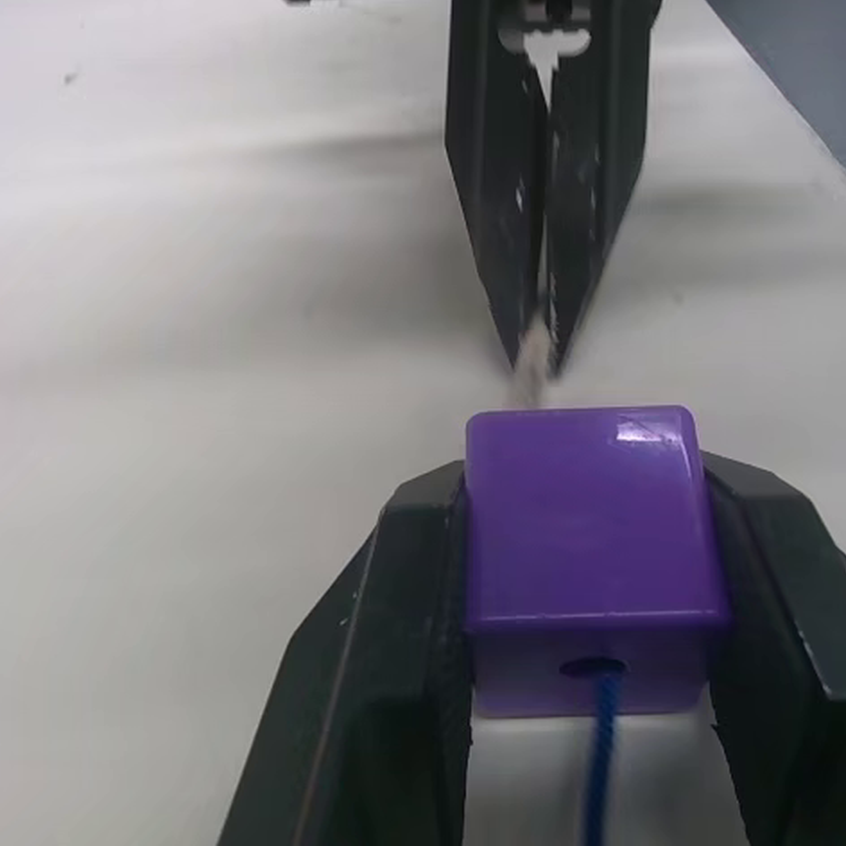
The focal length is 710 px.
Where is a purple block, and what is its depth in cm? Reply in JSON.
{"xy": [592, 526], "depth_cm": 7.8}
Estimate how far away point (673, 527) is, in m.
0.077
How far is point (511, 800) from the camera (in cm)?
8.7
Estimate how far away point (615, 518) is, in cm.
7.8
